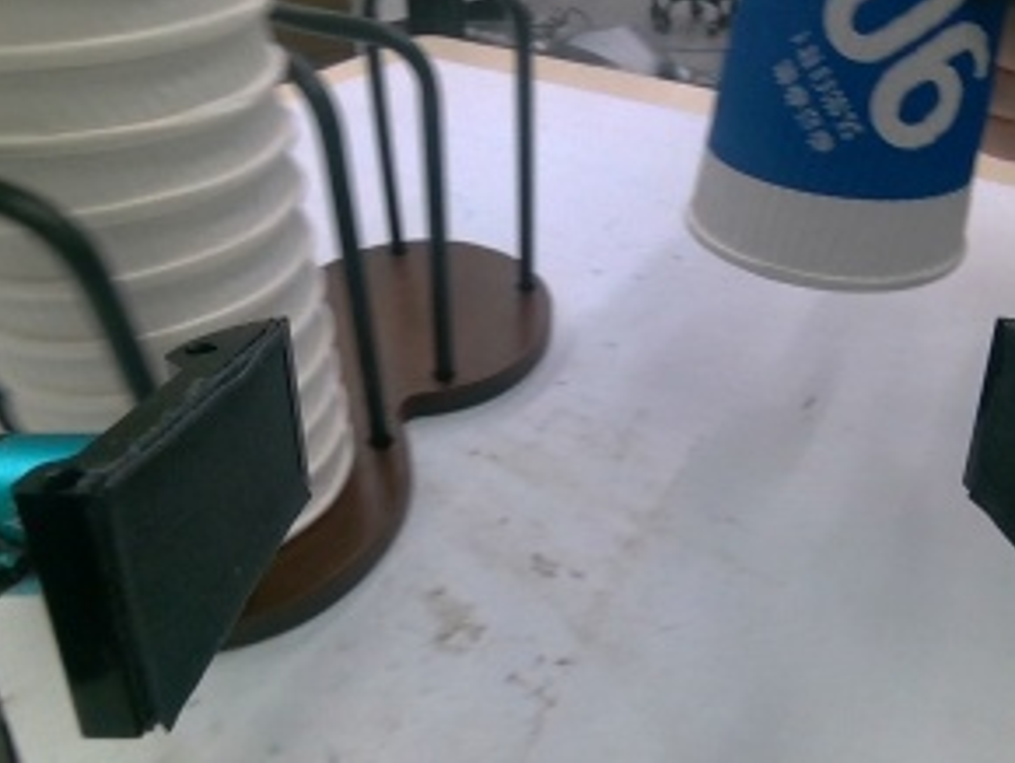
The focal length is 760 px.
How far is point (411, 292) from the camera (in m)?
0.316
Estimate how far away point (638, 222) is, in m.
0.399
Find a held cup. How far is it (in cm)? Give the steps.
Location: (848, 96)
Edge pixels: (723, 76), (985, 122)
Size in pixels = √((985 − 723)² + (122 − 76)²) = 266 px
True size ≈ 6.4 cm
Depth = focal length × true size ÷ size in pixels = 760 × 6.4 ÷ 266 = 18.3 cm
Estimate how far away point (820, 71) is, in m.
0.179
